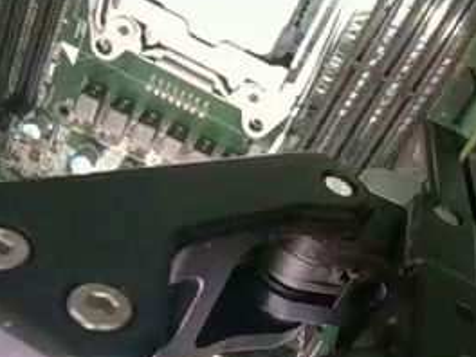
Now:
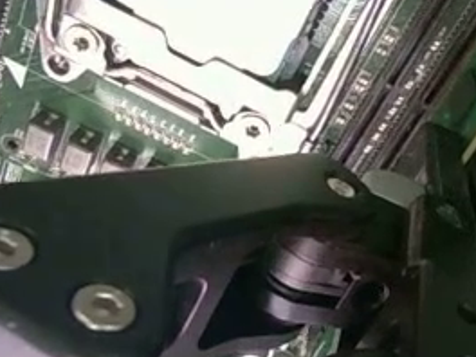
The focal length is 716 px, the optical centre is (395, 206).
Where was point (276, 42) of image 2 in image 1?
[271, 29]
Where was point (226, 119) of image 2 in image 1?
[232, 89]
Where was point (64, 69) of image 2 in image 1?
[107, 50]
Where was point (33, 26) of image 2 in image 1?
[85, 17]
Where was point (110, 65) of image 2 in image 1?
[144, 47]
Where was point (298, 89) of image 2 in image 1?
[288, 65]
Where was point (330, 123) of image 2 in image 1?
[313, 92]
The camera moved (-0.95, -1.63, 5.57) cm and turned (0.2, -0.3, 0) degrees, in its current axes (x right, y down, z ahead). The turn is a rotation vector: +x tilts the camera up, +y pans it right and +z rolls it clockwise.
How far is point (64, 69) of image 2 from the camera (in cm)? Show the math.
In image 1: (107, 50)
Lens distortion: small
With the camera's turn undone = (107, 50) rotated by (-0.2, 0.3, 0) degrees = (112, 53)
Disparity in x = 112 - 64 = 48 px
Pixels from centre = 112 - 395 = -283 px
Depth = (focal length × move right - pixels from centre × move ahead) / disparity = (716 × (-0.95) - (-283) × 5.57) / 48 = (-680.2 - (-1576.31)) / 48 = 896.11 / 48 = 18.7 cm
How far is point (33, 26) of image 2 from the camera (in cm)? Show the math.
In image 1: (85, 17)
Lens distortion: small
With the camera's turn undone = (85, 17) rotated by (-0.2, 0.3, 0) degrees = (90, 20)
Disparity in x = 90 - 33 = 57 px
Pixels from centre = 90 - 395 = -305 px
Depth = (focal length × move right - pixels from centre × move ahead) / disparity = (716 × (-0.95) - (-305) × 5.57) / 57 = (-680.2 - (-1698.85)) / 57 = 1018.65 / 57 = 17.9 cm
